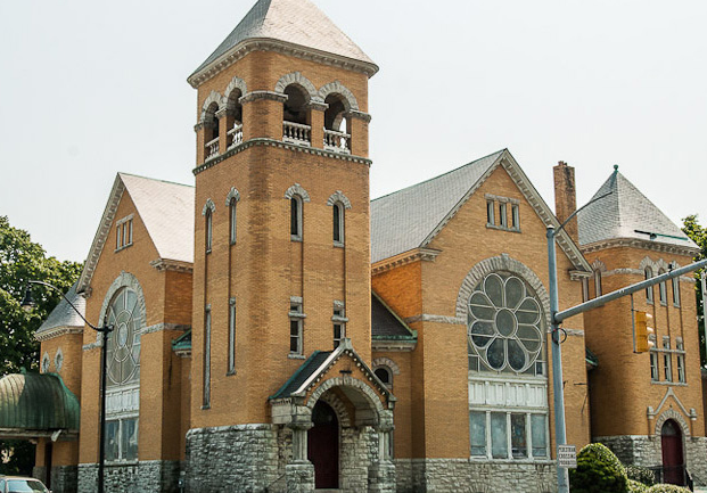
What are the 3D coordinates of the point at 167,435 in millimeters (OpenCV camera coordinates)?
(-7640, 7779, 41054)

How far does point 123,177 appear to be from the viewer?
46939 mm

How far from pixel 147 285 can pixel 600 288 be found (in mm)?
21607

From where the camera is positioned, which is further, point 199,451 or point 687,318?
point 687,318

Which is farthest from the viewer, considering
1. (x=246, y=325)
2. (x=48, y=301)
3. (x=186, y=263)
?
(x=48, y=301)

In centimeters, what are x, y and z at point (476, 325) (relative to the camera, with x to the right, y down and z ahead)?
(513, 328, 4178)

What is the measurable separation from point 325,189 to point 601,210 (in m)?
18.8

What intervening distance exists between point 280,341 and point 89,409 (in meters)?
16.6

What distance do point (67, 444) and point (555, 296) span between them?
103 feet

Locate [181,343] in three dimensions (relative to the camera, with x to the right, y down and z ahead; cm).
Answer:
(-710, 399, 4114)

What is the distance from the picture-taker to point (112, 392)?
45.9 meters

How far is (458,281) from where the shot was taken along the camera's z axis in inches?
1627

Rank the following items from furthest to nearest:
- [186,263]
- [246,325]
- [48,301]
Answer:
[48,301] → [186,263] → [246,325]

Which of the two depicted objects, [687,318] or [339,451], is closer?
[339,451]

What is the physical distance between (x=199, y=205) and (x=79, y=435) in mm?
15647

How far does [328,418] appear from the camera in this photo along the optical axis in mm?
36882

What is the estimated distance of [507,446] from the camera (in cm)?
4154

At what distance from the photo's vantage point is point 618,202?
164 feet

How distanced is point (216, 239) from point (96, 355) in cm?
1299

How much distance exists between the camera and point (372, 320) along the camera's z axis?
1588 inches

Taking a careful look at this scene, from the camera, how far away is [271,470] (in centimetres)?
3381

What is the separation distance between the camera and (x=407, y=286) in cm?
4131

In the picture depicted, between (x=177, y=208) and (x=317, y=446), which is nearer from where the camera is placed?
(x=317, y=446)
